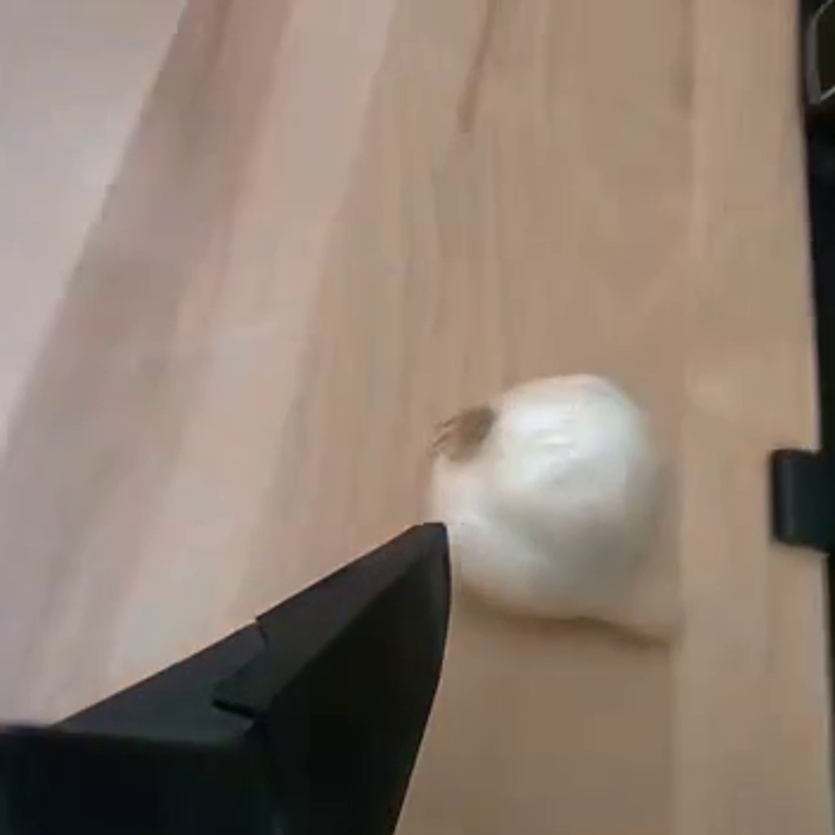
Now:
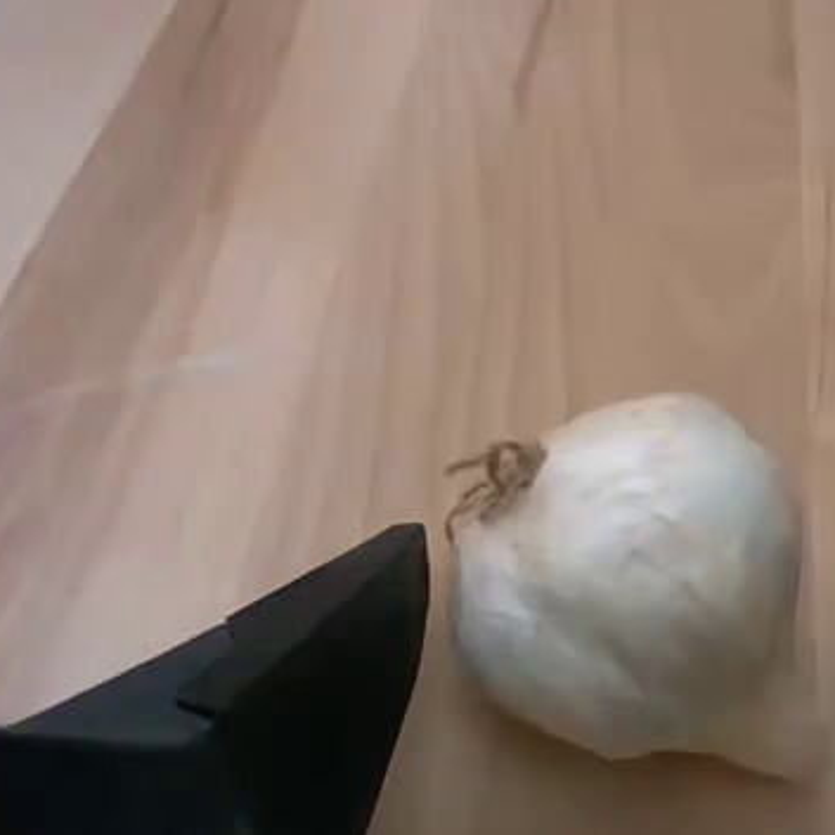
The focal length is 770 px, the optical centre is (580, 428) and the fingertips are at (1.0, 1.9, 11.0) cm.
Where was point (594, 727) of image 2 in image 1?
[528, 597]
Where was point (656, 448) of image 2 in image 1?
[571, 414]
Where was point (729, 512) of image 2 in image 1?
[617, 457]
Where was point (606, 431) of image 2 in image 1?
[538, 400]
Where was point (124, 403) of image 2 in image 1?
[172, 368]
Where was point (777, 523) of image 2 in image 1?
[649, 464]
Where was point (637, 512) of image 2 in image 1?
[558, 456]
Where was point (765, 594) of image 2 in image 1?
[640, 511]
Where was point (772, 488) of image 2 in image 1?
[650, 440]
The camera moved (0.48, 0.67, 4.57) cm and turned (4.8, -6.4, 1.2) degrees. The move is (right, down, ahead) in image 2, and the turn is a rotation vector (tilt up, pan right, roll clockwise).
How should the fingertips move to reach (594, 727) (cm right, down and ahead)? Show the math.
In image 1: (528, 597)
Lens distortion: small
With the camera's turn undone = (528, 597) rotated by (-4.8, 6.4, -1.2) degrees = (618, 666)
Shift in y = 666 - 727 = -61 px
Pixels from centre = 666 - 428 = 238 px
Depth = (focal length * move down - pixels from centre * move ahead) / shift = (770 * 0.67 - 238 * 4.57) / (-61) = (515.9 - 1087.66) / (-61) = -571.76 / (-61) = 9.4 cm
Right of the camera = (x - centre x) * depth / focal length = (594 - 580) * 9.4 / 770 = 0.2 cm
Down from the camera = (y - centre y) * depth / focal length = (727 - 428) * 9.4 / 770 = 3.7 cm
Offset = (right, down, depth) - fingertips = (0.2, 3.7, 9.4) - (1.0, 1.9, 11.0) = (-0.8, 1.8, -1.6) cm
Between the fingers? maybe
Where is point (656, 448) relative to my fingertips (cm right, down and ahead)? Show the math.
In image 1: (571, 414)
Lens distortion: small
With the camera's turn undone = (571, 414) rotated by (-4.8, 6.4, -1.2) degrees = (658, 478)
Shift in y = 478 - 448 = 30 px
Pixels from centre = 478 - 428 = 50 px
Depth = (focal length * move down - pixels from centre * move ahead) / shift = (770 * 0.67 - 50 * 4.57) / 30 = (515.9 - 228.5) / 30 = 287.4 / 30 = 9.6 cm
Right of the camera = (x - centre x) * depth / focal length = (656 - 580) * 9.6 / 770 = 0.9 cm
Down from the camera = (y - centre y) * depth / focal length = (448 - 428) * 9.6 / 770 = 0.2 cm
Offset = (right, down, depth) - fingertips = (0.9, 0.2, 9.6) - (1.0, 1.9, 11.0) = (-0.1, -1.7, -1.4) cm
Between the fingers? no
